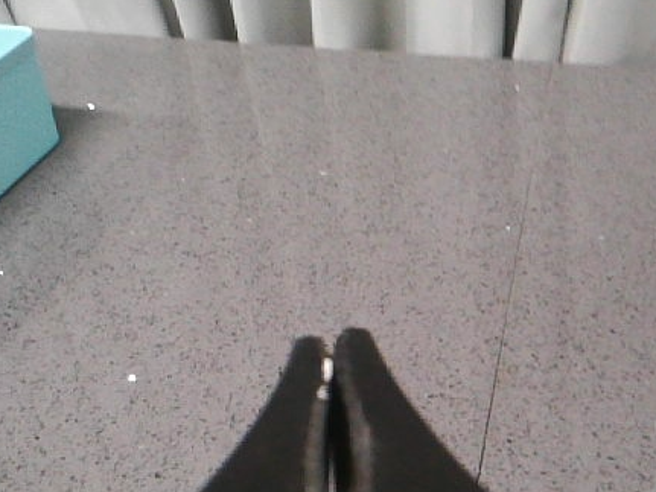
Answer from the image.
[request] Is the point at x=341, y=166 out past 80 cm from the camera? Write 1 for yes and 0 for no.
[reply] 0
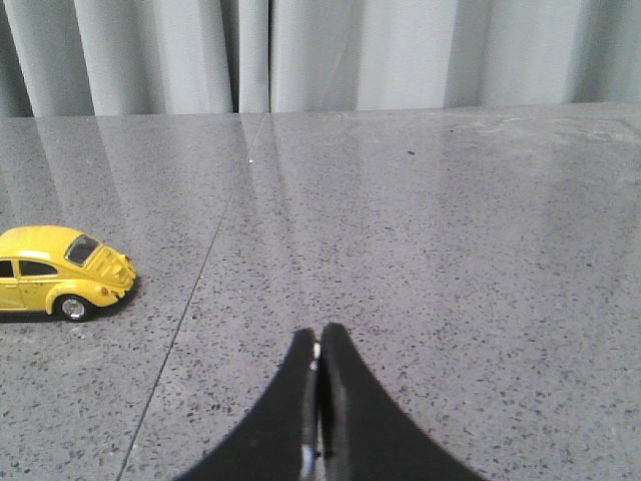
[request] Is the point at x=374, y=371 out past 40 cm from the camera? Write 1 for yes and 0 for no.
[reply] 0
